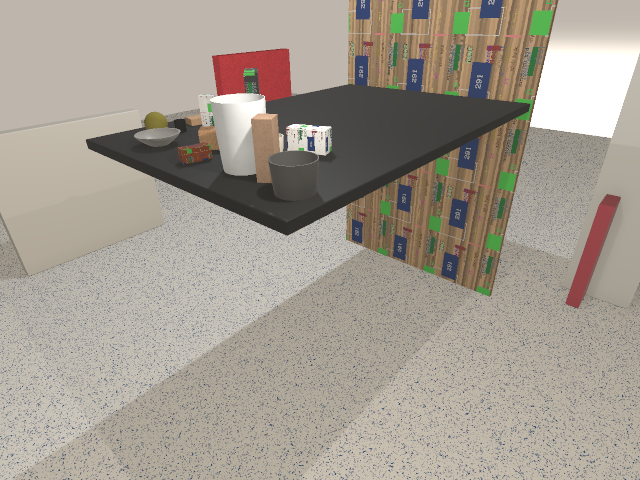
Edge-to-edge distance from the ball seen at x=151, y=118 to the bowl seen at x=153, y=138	21mm
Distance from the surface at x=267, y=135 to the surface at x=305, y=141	226mm
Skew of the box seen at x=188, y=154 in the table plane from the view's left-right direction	36 deg
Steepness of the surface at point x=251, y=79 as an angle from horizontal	89 deg
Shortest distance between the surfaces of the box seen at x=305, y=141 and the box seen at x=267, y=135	165mm
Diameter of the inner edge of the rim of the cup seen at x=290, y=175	94mm
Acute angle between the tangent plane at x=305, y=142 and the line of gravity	0 deg
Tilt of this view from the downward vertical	61 deg
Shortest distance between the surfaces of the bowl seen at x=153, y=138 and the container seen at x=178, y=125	59mm
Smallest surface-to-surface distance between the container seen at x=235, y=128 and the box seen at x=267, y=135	12mm
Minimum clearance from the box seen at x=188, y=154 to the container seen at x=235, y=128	68mm
